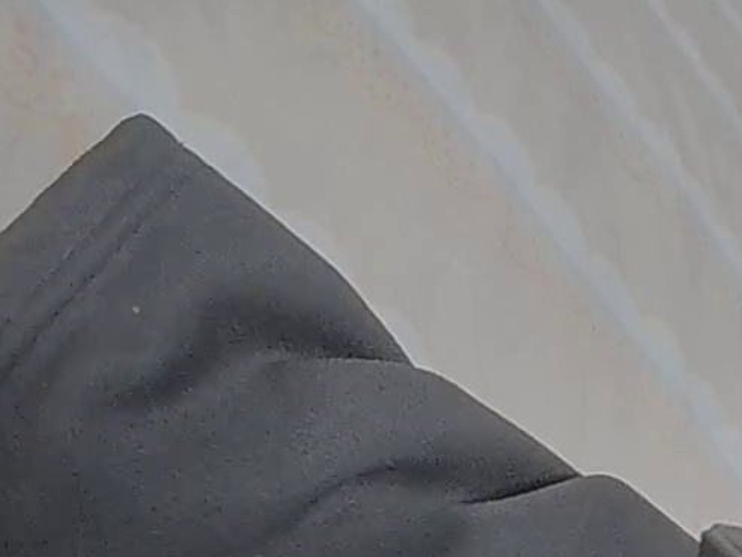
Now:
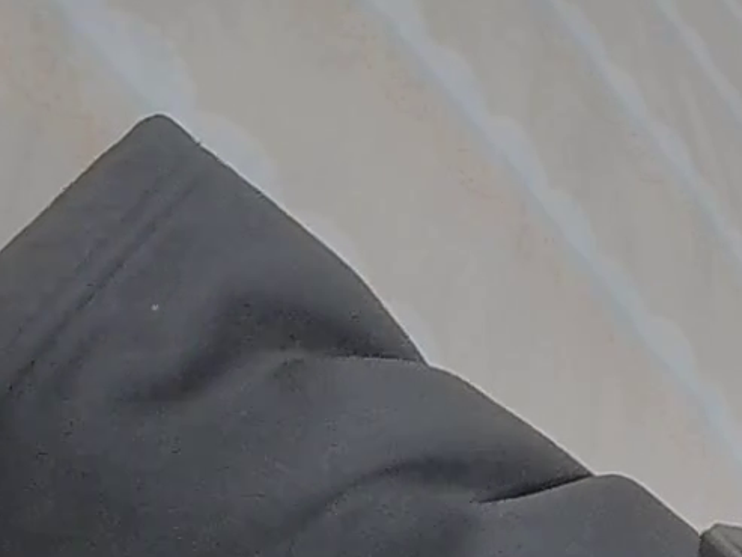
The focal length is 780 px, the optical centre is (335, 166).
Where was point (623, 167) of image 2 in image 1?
[611, 166]
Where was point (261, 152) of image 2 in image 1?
[245, 152]
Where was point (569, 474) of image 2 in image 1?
[556, 475]
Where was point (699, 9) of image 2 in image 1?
[688, 7]
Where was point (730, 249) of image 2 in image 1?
[719, 247]
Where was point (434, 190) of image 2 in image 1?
[420, 189]
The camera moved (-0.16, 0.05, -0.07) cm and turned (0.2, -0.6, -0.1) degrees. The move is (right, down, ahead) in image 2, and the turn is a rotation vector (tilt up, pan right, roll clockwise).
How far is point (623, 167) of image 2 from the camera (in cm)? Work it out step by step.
In image 1: (611, 166)
Lens distortion: too large to triangulate
Estimated depth ≈ 25.7 cm
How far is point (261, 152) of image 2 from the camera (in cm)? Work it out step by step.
In image 1: (245, 152)
Lens distortion: small
With the camera's turn undone = (245, 152) rotated by (-0.2, 0.6, 0.1) degrees = (253, 155)
Parallax in x = 253 - 261 = -8 px, too small to triangulate
Estimated depth ≈ 17.0 cm
